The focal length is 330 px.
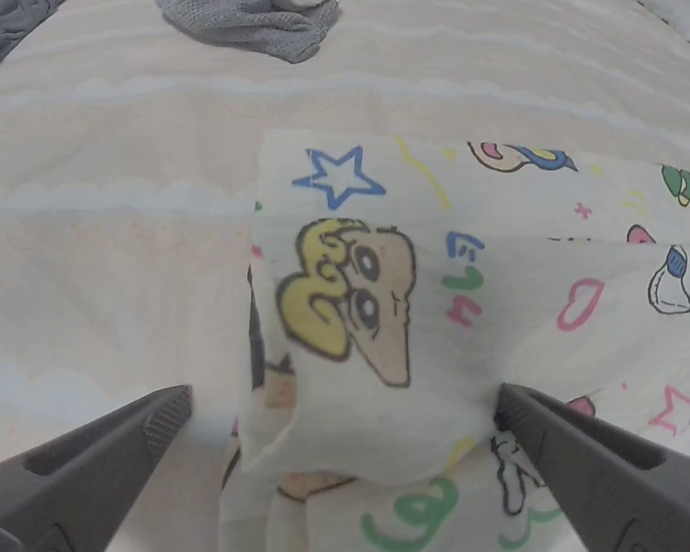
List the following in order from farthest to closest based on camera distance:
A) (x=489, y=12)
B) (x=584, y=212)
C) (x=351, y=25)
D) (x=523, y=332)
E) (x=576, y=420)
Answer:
(x=489, y=12) → (x=351, y=25) → (x=584, y=212) → (x=523, y=332) → (x=576, y=420)

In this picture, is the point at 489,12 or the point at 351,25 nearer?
the point at 351,25

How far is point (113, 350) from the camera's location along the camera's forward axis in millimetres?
88

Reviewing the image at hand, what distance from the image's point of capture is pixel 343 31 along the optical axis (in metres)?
0.18

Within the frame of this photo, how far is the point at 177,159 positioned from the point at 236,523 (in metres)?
0.13

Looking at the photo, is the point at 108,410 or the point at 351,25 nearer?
the point at 108,410

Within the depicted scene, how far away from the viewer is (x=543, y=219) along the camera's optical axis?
11.0 centimetres

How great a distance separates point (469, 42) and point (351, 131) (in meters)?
0.14

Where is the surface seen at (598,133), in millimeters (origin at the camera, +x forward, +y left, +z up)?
(159, -159, 84)

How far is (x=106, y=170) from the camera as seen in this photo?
0.12m

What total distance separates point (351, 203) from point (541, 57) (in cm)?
22.0

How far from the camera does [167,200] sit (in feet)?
0.37

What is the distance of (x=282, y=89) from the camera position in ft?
0.49

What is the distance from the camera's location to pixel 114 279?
98 mm

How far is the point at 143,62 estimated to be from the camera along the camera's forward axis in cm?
15.2

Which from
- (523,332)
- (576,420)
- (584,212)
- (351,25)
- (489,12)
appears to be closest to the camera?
(576,420)

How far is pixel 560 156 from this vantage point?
127mm

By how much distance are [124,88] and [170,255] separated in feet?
0.39

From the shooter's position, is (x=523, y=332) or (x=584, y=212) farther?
(x=584, y=212)

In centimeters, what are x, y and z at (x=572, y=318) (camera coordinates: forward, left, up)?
(9.4, -7.4, -1.6)

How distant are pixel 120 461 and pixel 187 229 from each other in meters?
0.08

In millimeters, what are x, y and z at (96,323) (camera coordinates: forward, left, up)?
(91, 80, -17)

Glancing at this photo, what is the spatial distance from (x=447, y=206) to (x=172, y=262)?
0.10 meters
